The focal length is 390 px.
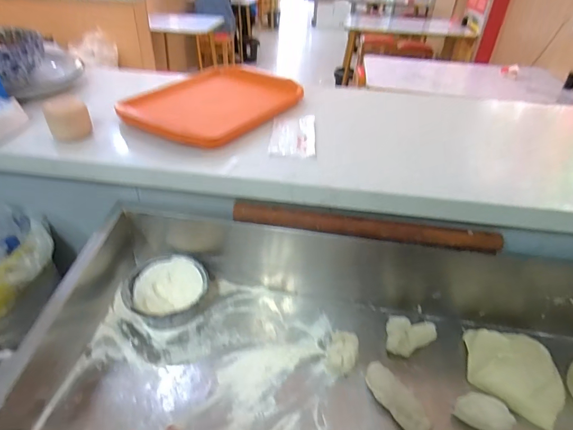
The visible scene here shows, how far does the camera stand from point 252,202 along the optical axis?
765mm

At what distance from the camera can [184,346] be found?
29.32 inches

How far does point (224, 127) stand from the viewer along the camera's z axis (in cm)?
83.8

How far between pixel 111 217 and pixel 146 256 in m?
0.145

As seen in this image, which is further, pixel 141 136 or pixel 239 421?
pixel 141 136

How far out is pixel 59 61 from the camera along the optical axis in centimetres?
102.4

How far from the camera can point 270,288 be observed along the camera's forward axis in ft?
2.913

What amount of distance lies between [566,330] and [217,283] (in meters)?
0.732

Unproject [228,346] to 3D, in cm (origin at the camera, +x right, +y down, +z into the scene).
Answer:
(-11.5, 25.8, 75.5)

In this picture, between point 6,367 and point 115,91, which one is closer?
point 6,367

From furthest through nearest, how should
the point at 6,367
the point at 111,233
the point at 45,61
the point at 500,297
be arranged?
the point at 45,61
the point at 500,297
the point at 111,233
the point at 6,367

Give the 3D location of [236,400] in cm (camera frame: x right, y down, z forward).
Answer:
(-8.7, 31.6, 65.9)

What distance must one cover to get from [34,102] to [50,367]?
1.994 ft

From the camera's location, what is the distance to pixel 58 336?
63.7 centimetres

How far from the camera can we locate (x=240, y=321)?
81.7 cm

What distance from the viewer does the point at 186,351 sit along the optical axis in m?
0.736

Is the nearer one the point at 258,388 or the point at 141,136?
the point at 258,388

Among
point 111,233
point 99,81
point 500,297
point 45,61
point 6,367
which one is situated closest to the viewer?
point 6,367

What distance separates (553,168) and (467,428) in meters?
0.732

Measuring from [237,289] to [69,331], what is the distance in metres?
0.343

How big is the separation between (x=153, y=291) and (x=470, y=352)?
645mm

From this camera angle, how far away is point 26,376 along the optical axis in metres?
0.565

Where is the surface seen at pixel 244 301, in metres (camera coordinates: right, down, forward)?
(-0.094, 0.193, 0.859)
